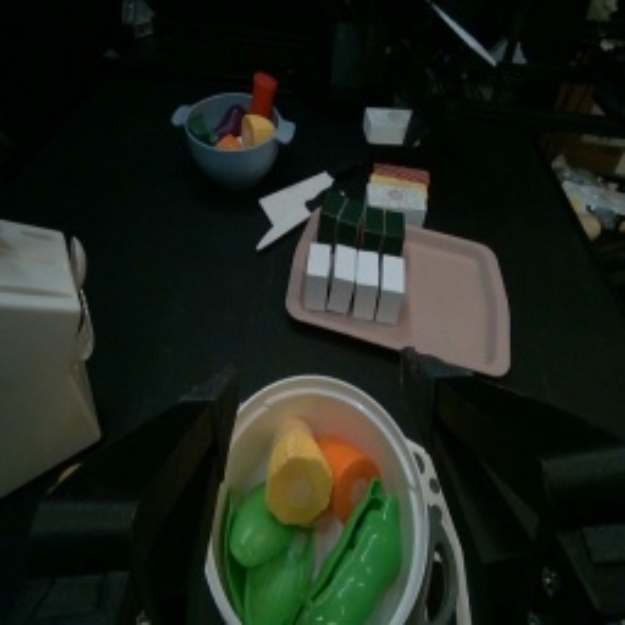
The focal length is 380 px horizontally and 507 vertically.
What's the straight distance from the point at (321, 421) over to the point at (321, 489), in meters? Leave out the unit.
0.046
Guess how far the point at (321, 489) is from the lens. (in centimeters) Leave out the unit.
26.5
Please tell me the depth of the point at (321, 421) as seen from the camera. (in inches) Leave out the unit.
11.9
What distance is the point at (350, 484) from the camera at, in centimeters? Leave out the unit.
28.1
